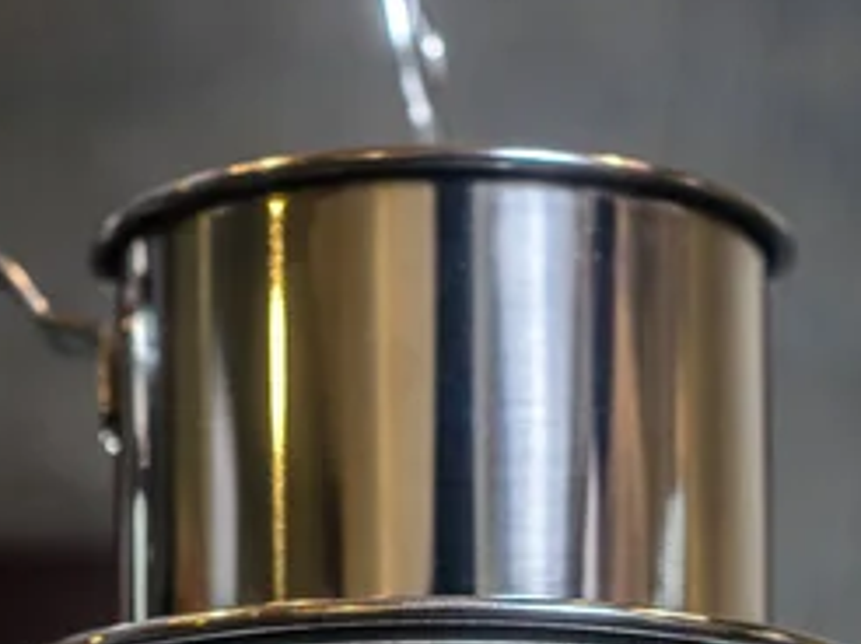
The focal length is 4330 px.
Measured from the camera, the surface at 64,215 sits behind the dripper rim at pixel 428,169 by 10.7 centimetres.
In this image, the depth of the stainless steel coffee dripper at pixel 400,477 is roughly 40.5 centimetres.
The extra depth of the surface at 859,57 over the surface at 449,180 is 9.6 centimetres.
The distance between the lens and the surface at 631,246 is 41.1 centimetres.
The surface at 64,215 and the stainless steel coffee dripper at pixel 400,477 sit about 12.3 centimetres from each other.
